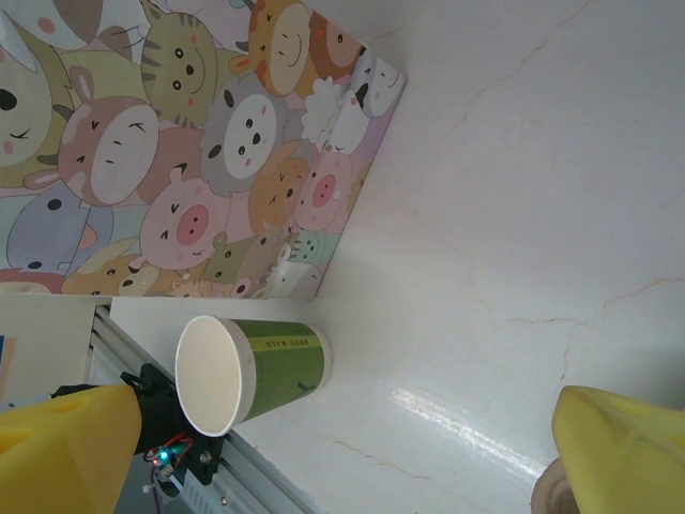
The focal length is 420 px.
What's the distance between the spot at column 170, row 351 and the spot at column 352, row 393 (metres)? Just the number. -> 0.313
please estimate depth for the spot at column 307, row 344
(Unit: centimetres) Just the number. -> 35.4
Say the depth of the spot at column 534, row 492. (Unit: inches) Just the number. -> 8.6
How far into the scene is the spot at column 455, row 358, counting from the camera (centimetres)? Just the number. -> 30.1
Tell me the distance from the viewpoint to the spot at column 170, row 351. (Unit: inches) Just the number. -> 22.1
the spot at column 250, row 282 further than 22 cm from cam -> yes
